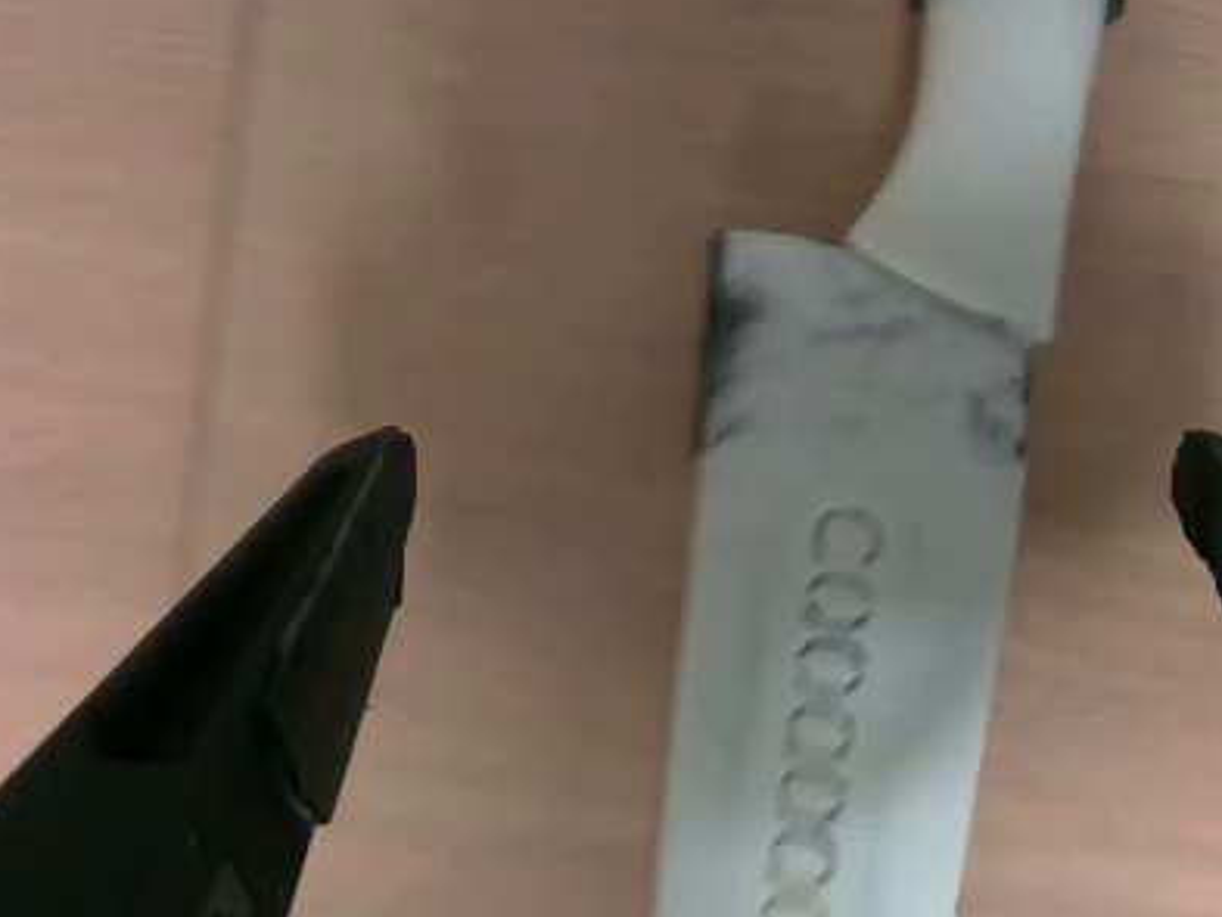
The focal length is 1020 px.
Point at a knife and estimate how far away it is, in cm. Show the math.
Location: (878, 331)
Endpoints: (700, 437), (1022, 495)
Apparent size = sqrt((1022 - 700)^2 + (495 - 437)^2) = 327 px
Physical size ≈ 4.6 cm
Distance from the camera = focal length * physical size / apparent size = 1020 * 4.6 / 327 = 14.3 cm
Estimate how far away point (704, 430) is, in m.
0.143
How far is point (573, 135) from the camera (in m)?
0.146
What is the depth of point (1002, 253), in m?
0.143
